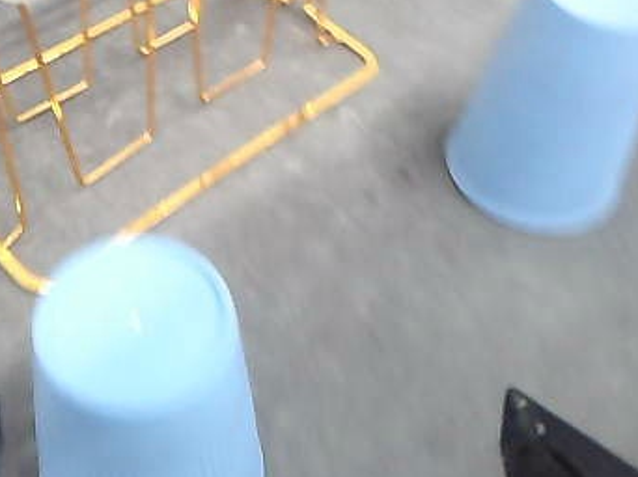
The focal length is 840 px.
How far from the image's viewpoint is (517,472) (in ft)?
0.38

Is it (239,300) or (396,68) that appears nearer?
(239,300)

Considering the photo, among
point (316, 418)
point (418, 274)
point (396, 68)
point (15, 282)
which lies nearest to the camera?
point (316, 418)

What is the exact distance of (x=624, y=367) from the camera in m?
0.37

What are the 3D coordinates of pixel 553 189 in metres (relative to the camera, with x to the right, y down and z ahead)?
(0.106, -0.023, 0.396)

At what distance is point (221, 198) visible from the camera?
1.331ft

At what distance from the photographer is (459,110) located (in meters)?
0.46

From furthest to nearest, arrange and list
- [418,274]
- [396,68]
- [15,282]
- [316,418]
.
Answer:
1. [396,68]
2. [418,274]
3. [15,282]
4. [316,418]

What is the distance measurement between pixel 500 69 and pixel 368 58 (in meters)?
0.11

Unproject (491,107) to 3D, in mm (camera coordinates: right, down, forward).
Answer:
(78, -60, 393)

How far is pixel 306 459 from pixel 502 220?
156 millimetres

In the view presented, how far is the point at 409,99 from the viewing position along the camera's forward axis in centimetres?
46.2

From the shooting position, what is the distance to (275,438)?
0.34m

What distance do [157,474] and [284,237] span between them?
0.17 metres

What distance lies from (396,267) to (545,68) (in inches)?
4.23

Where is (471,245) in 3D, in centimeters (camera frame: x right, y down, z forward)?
(7.1, 0.3, 40.4)

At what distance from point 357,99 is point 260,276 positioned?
129 millimetres

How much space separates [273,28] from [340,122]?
0.08m

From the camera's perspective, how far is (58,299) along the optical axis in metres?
0.23

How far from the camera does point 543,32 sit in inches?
13.92

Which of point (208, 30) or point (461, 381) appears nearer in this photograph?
point (461, 381)

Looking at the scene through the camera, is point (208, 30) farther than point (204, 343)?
Yes

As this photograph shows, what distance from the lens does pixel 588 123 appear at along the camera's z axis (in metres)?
0.37
